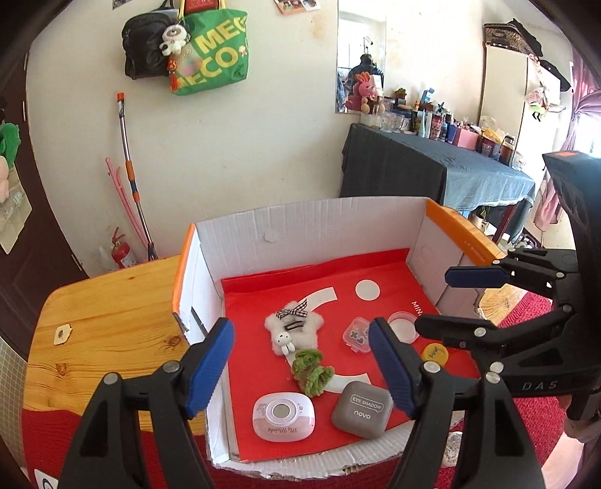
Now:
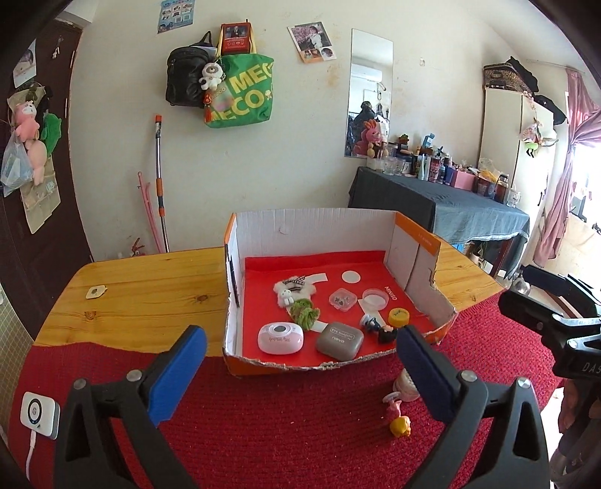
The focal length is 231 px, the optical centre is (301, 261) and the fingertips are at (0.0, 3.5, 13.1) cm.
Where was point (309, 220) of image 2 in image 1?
[307, 219]
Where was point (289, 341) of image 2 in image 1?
[297, 431]
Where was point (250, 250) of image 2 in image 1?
[226, 269]
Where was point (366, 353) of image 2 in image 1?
[397, 421]
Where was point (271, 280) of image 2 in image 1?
[261, 308]
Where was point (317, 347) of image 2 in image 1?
[335, 423]
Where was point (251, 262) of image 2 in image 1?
[230, 284]
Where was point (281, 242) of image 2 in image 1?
[268, 252]
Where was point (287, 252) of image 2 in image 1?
[279, 263]
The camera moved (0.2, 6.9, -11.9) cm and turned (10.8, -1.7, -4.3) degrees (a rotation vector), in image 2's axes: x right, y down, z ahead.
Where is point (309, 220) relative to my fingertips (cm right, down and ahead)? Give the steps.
Match in image 1: (307, 219)
Lens distortion: small
With the camera's turn undone = (307, 219) rotated by (-10.8, 1.7, 4.3) degrees = (315, 264)
Disparity in y = 264 − 220 = 44 px
Pixels from centre = 264 − 261 = 3 px
Depth = (focal length × move down − pixels from centre × move ahead) ÷ disparity = (231 × 6.9 − 3 × (-11.9)) ÷ 44 = (1593.9 − (-35.7)) ÷ 44 = 1629.6 ÷ 44 = 37.0 cm
Right of the camera = (x − centre x) × depth ÷ focal length = (309 − 301) × 37.0 ÷ 231 = 1.3 cm
Down from the camera = (y − centre y) × depth ÷ focal length = (220 − 261) × 37.0 ÷ 231 = -6.6 cm
From the fingertips = (right, down, depth) − fingertips = (1.3, -6.6, 37.0) − (0.0, 3.5, 13.1) = (1.3, -10.1, 23.9) cm
Between the fingers? no
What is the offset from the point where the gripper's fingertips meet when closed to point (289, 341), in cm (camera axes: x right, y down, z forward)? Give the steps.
Match in image 1: (297, 431)
Lens distortion: too large to triangulate
Depth ≈ 23.5 cm
Right of the camera ≈ -1.2 cm
Down from the camera ≈ 8.5 cm
From the fingertips = (right, down, depth) − fingertips = (-1.2, 8.5, 23.5) − (0.0, 3.5, 13.1) = (-1.2, 5.0, 10.4) cm
Between the fingers? no
